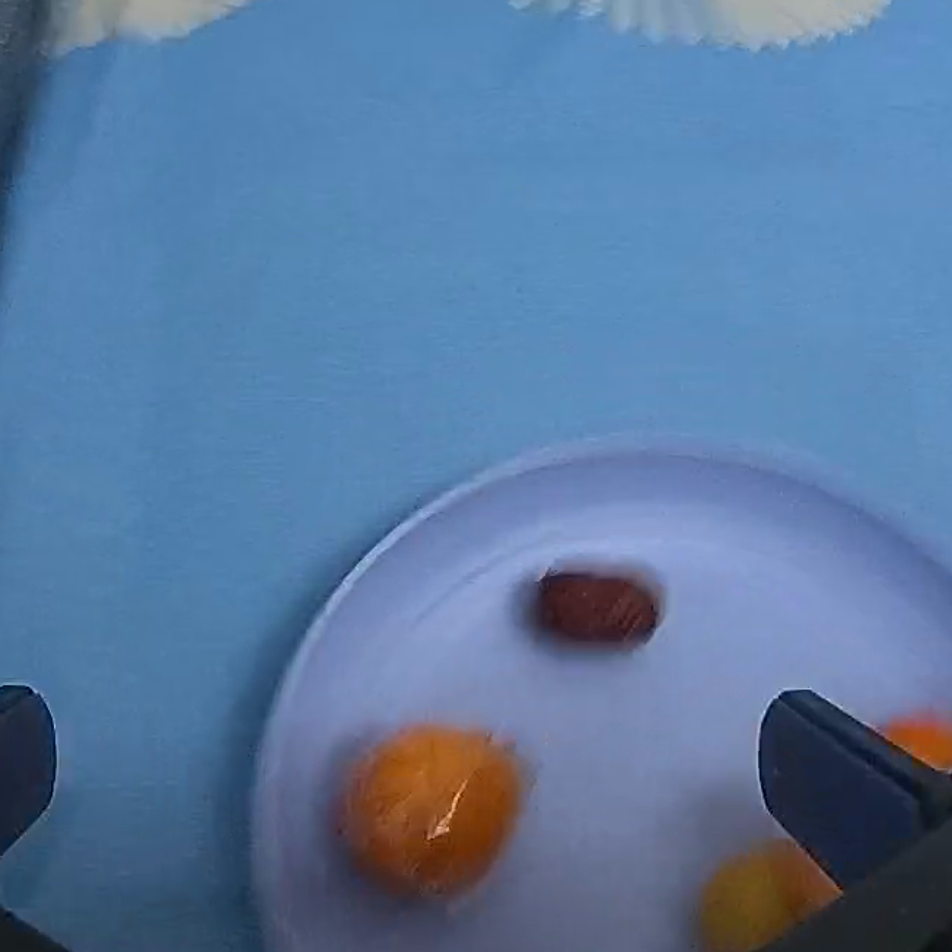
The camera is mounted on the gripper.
Is the plastic-wrapped orange @ [433, 795] narrow enough to fit between the fingers when they open to 1.5 cm? Reply YES or NO.
NO
Horizontally in the image, is the orange fruit @ [766, 887] on the left or the right of the plastic-wrapped orange @ [433, 795]?
Right
